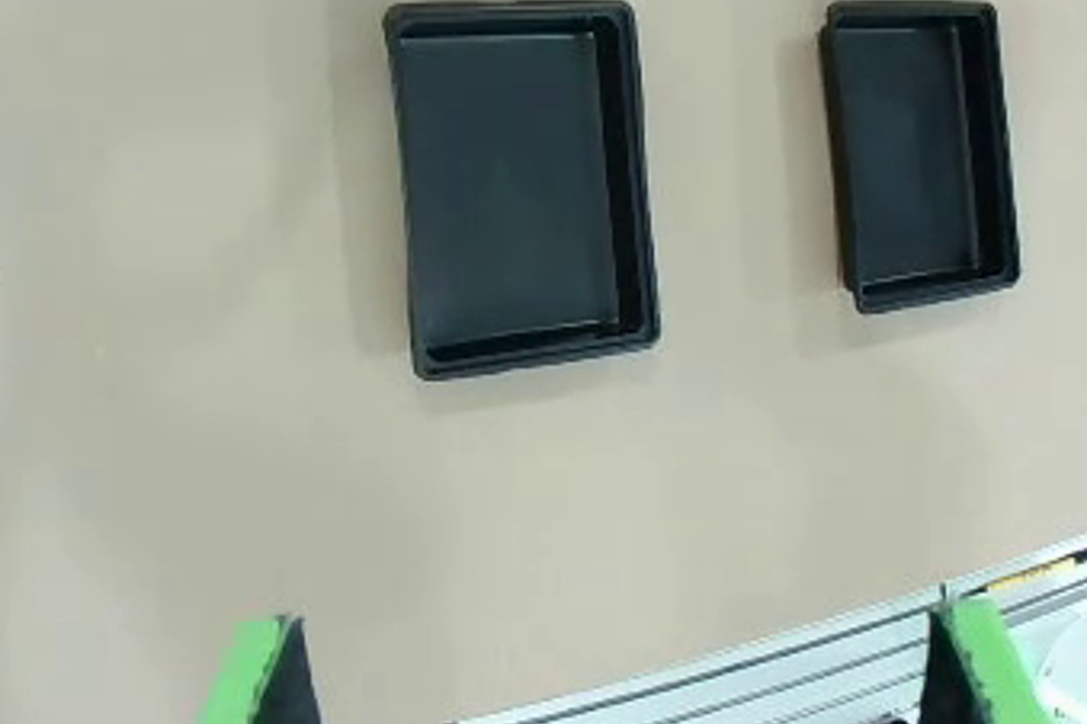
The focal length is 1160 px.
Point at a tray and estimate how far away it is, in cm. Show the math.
Position in the image: (530, 248)
Opposite edges: (508, 3), (537, 364)
Span in the image = √((537 - 508)² + (364 - 3)²) = 362 px
True span ≈ 19.0 cm
Depth = focal length × true span / span in the image = 1160 × 19.0 / 362 = 60.9 cm
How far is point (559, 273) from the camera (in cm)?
63.4
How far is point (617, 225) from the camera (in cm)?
63.8
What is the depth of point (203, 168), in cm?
55.2
